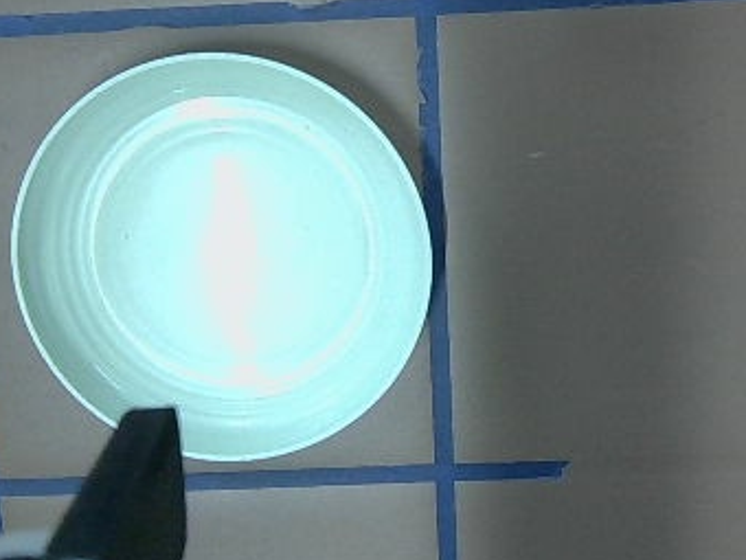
(1) So is the plate at pixel (x=224, y=240) left of the fingers, or right of them?
1) left
2) right
Solution: 1
(2) How far off is the plate at pixel (x=224, y=240) from whoever took this picture?
1) 71.7 centimetres
2) 50.1 centimetres
Solution: 2
